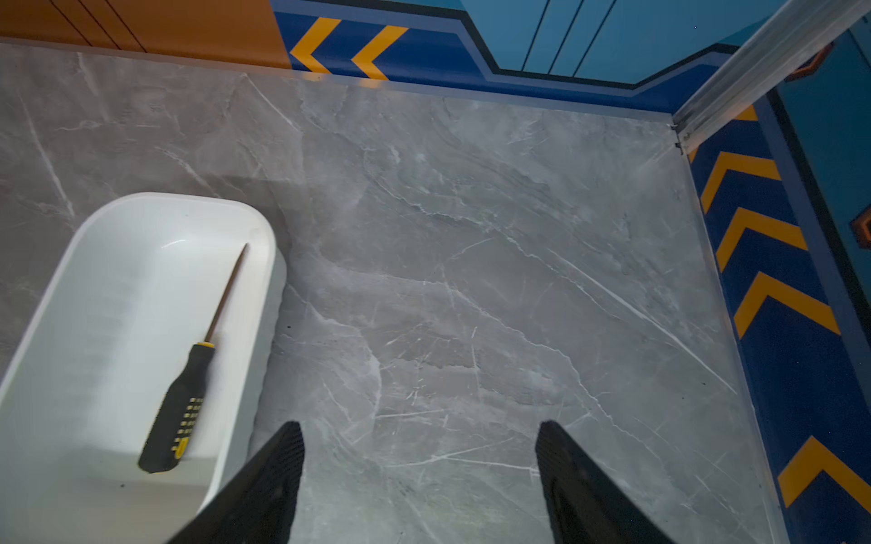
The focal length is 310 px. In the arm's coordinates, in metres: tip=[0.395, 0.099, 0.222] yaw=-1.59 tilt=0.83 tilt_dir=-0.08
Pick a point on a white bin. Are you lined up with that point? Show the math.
White bin: at (122, 316)
Where the gripper would land if lowered vertically: (410, 403)
Gap right in the image ≈ -0.270 m
Gap up in the image ≈ 0.074 m
Image right, in the arm's axes = (cos(yaw), sin(yaw)) = (cos(-1.59), sin(-1.59)) = (-0.019, -1.000)
Image up, in the arm's axes = (-sin(yaw), cos(yaw)) = (1.000, -0.019)
Move = gap right · image right + gap up · image up = -0.270 · (-0.019, -1.000) + 0.074 · (1.000, -0.019) = (0.079, 0.269) m
Target = tip + move = (0.395, 0.099) + (0.079, 0.269) = (0.474, 0.368) m
Distance to move = √(0.079² + 0.269²) = 0.280 m
Lined up (within 0.02 m)? 0.280 ≥ 0.02, so no
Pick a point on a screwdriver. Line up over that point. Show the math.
Screwdriver: at (177, 418)
Where the gripper would land if lowered vertically: (410, 403)
Gap right in the image ≈ -0.191 m
Gap up in the image ≈ -0.008 m
Image right, in the arm's axes = (cos(yaw), sin(yaw)) = (cos(-1.59), sin(-1.59)) = (-0.019, -1.000)
Image up, in the arm's axes = (-sin(yaw), cos(yaw)) = (1.000, -0.019)
Move = gap right · image right + gap up · image up = -0.191 · (-0.019, -1.000) + (-0.008) · (1.000, -0.019) = (-0.004, 0.191) m
Target = tip + move = (0.395, 0.099) + (-0.004, 0.191) = (0.391, 0.290) m
Distance to move = √((-0.004)² + 0.191²) = 0.191 m
Already lined up (within 0.02 m)? 0.191 ≥ 0.02, so no
